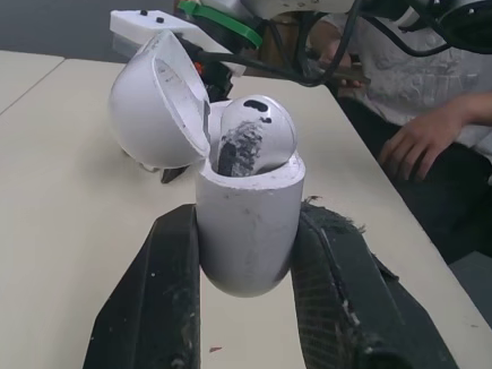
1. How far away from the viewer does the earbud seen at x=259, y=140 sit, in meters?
0.077
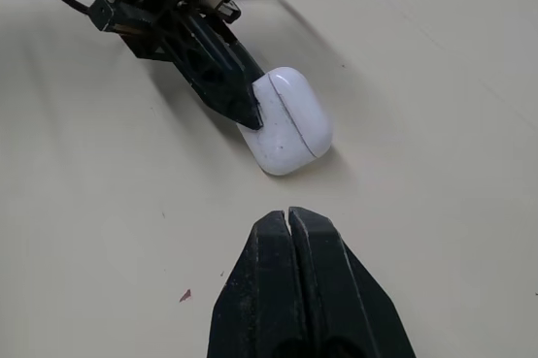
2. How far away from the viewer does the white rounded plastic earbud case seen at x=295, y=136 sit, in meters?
0.202
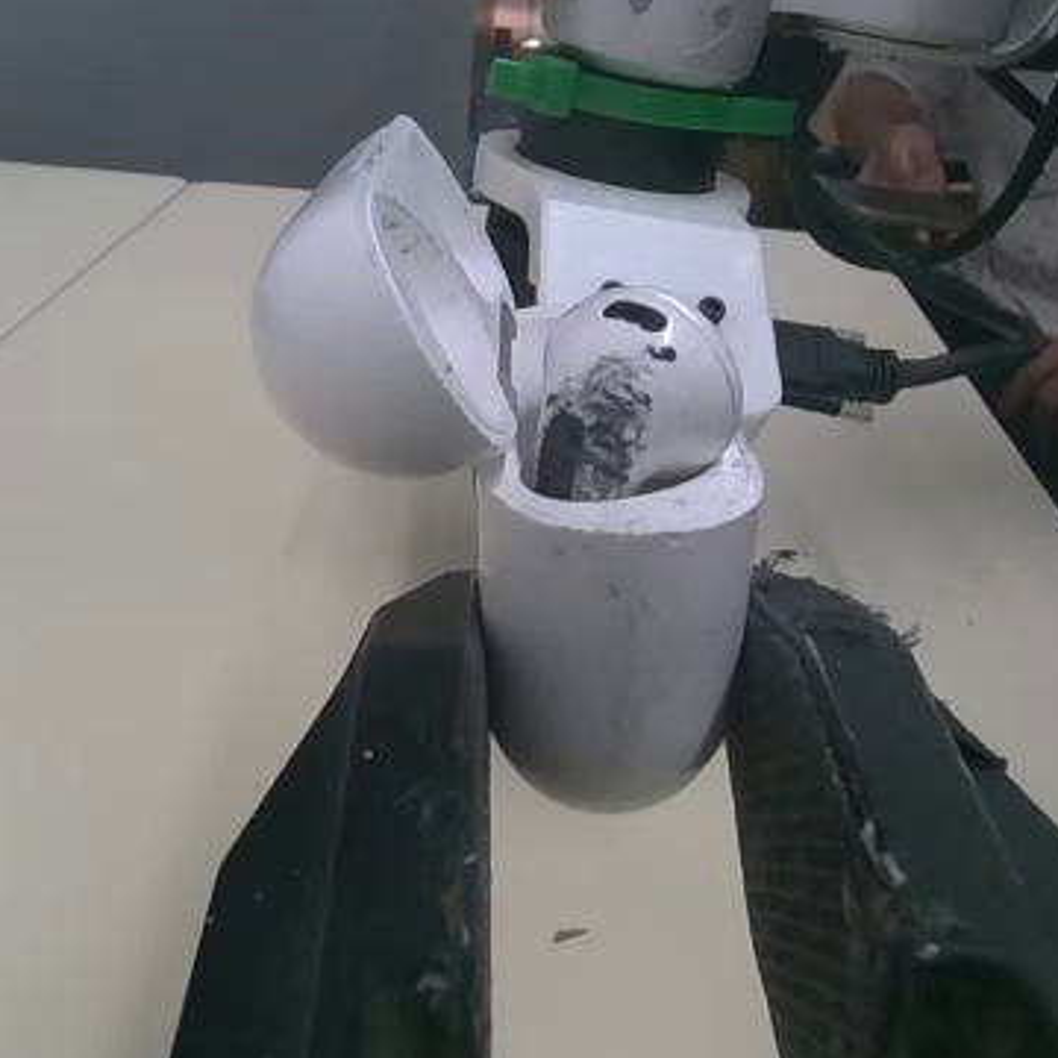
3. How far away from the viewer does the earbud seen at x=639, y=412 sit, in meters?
0.080
